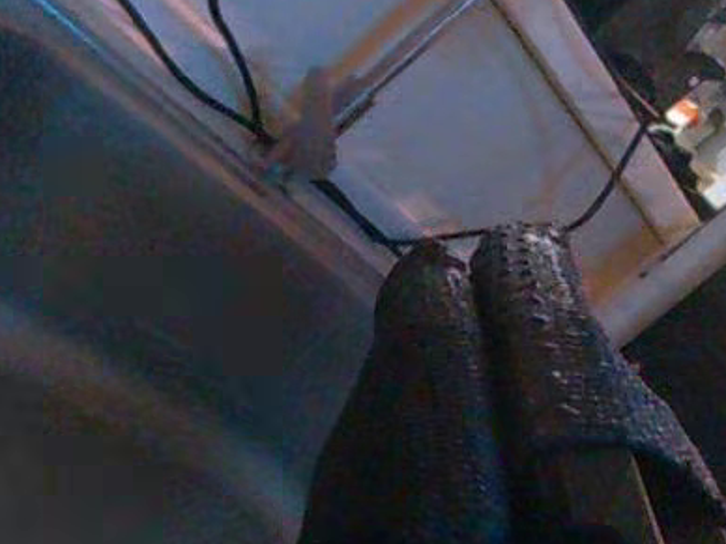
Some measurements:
From the viewpoint of this photo, the spot at pixel (412, 4) is 512 millimeters away.
The range from the camera to the spot at pixel (408, 229) is 626 millimeters.
The depth of the spot at pixel (665, 464) is 61 millimeters.
